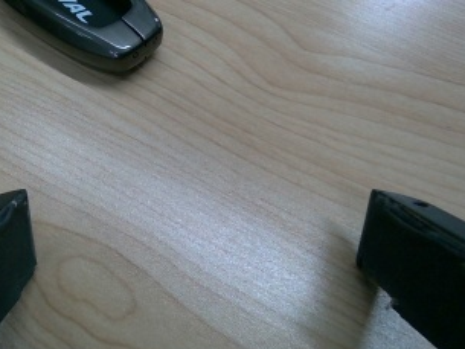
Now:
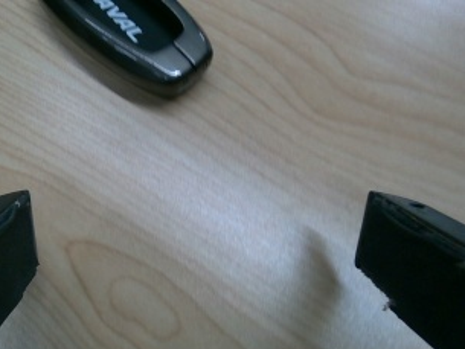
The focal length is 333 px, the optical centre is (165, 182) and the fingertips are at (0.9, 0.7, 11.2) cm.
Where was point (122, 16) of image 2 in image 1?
[72, 1]
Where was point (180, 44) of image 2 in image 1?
[129, 20]
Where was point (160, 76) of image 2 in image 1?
[110, 52]
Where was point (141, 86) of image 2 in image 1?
[91, 65]
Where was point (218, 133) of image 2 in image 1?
[173, 108]
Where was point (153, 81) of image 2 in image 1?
[102, 57]
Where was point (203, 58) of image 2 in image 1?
[153, 33]
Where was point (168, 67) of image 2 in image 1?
[117, 42]
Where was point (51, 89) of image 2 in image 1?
out of view
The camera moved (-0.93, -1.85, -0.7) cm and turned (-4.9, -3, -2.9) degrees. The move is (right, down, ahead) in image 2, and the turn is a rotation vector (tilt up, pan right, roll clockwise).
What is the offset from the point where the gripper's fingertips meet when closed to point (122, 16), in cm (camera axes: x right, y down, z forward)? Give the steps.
Match in image 1: (72, 1)
Lens distortion: small
With the camera's turn undone = (72, 1) rotated by (4.9, 3, 2.9) degrees = (96, -39)
Parallax in y = -39 - 16 = -55 px
Pixels from centre = -39 - 182 = -221 px
Depth = (focal length · move down - pixels from centre · move ahead) / parallax = (333 · (-1.85) - (-221) · (-0.7)) / (-55) = (-616.05 - 154.7) / (-55) = -770.75 / (-55) = 14.0 cm
Right of the camera = (x - centre x) · depth / focal length = (122 - 165) · 14.0 / 333 = -1.8 cm
Down from the camera = (y - centre y) · depth / focal length = (16 - 182) · 14.0 / 333 = -7.0 cm
From the fingertips = (right, down, depth) - fingertips = (-1.8, -7.0, 14.0) - (0.9, 0.7, 11.2) = (-2.7, -7.7, 2.8) cm
Would closing now pinch that exact spot? no
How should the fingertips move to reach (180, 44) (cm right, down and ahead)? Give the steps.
Match in image 1: (129, 20)
Lens distortion: small
With the camera's turn undone = (129, 20) rotated by (4.9, 3, 2.9) degrees = (155, -17)
Parallax in y = -17 - 44 = -61 px
Pixels from centre = -17 - 182 = -199 px
Depth = (focal length · move down - pixels from centre · move ahead) / parallax = (333 · (-1.85) - (-199) · (-0.7)) / (-61) = (-616.05 - 139.3) / (-61) = -755.35 / (-61) = 12.4 cm
Right of the camera = (x - centre x) · depth / focal length = (180 - 165) · 12.4 / 333 = 0.6 cm
Down from the camera = (y - centre y) · depth / focal length = (44 - 182) · 12.4 / 333 = -5.1 cm
From the fingertips = (right, down, depth) - fingertips = (0.6, -5.1, 12.4) - (0.9, 0.7, 11.2) = (-0.3, -5.8, 1.2) cm
Would closing now pinch that exact spot? no
